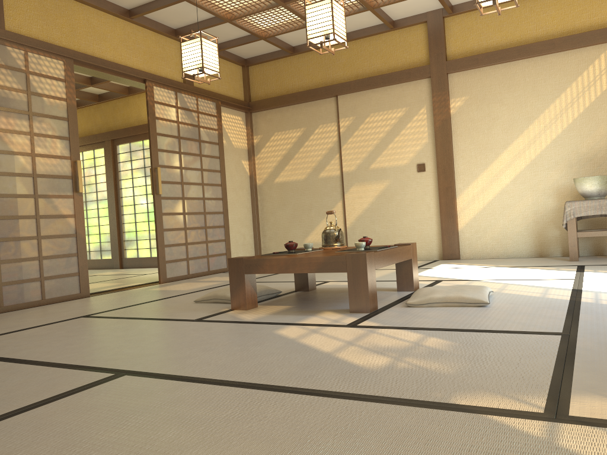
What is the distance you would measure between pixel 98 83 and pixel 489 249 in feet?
20.1

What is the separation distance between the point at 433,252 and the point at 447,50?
2429mm

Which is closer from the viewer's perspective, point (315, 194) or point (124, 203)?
point (315, 194)

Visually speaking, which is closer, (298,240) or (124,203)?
(298,240)

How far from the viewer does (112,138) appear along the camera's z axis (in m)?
8.96

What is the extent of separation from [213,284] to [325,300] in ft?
6.25

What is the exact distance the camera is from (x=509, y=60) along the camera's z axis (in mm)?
5896

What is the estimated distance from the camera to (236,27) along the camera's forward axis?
21.0 ft

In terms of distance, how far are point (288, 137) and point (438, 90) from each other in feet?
7.17

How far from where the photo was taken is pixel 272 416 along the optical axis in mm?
1501

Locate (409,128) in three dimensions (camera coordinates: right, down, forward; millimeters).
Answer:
(1326, -1237, 6551)

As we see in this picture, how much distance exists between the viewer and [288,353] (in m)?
2.23

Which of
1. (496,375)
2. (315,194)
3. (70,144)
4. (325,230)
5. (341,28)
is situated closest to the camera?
(496,375)

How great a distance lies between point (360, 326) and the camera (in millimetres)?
2705

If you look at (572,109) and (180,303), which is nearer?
(180,303)

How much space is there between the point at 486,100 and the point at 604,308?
392 cm

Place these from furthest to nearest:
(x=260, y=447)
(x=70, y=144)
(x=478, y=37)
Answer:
1. (x=478, y=37)
2. (x=70, y=144)
3. (x=260, y=447)

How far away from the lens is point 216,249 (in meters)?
6.72

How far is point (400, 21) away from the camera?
21.3 ft

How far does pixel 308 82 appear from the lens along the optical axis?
720 cm

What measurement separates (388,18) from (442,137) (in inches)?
62.0

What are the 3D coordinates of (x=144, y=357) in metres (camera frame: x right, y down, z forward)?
(-0.71, 0.58, 2.34)

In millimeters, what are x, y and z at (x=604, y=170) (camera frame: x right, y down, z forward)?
(3180, -605, 5556)
